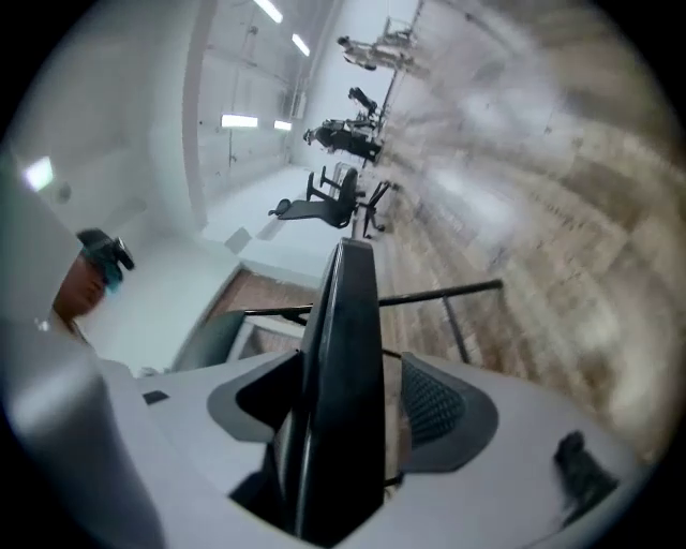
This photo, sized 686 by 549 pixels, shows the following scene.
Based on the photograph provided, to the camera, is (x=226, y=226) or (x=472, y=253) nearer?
(x=472, y=253)

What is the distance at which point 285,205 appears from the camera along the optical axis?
67.51 inches

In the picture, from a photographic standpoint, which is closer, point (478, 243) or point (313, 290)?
point (478, 243)

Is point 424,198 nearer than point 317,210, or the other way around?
point 424,198

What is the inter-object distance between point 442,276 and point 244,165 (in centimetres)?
512.1

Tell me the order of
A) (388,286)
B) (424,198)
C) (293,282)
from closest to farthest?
1. (424,198)
2. (388,286)
3. (293,282)

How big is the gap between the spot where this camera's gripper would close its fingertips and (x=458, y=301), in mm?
475

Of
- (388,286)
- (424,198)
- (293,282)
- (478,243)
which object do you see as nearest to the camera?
(478,243)

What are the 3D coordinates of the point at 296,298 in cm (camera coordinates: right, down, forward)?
(-58.1, 28.8, 186.0)

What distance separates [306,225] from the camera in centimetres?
306.3

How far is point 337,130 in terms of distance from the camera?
243.2cm

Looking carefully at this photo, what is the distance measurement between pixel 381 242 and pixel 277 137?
6.046 m

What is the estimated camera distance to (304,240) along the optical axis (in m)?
2.713

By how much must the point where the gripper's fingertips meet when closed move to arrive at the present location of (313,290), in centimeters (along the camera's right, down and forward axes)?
(-39.8, 14.7, 191.3)

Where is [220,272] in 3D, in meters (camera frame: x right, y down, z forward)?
(-1.440, -0.016, 1.599)

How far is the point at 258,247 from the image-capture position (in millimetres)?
1962

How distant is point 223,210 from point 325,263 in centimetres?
231.5

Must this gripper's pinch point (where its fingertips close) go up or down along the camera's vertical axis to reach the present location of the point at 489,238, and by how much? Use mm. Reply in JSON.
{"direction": "up", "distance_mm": 156}

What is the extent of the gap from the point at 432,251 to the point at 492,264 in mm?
310

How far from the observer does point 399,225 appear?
1099mm

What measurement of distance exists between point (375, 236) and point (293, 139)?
6681 mm

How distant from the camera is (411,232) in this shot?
89.6cm

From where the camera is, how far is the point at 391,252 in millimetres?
1127

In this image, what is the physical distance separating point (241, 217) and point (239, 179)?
75.88 inches

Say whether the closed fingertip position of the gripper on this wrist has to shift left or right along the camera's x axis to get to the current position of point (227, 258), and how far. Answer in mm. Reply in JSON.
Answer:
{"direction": "left", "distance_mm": 1462}

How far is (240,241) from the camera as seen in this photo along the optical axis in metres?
1.862

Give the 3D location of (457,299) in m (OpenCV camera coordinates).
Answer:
(0.340, 0.078, 0.436)
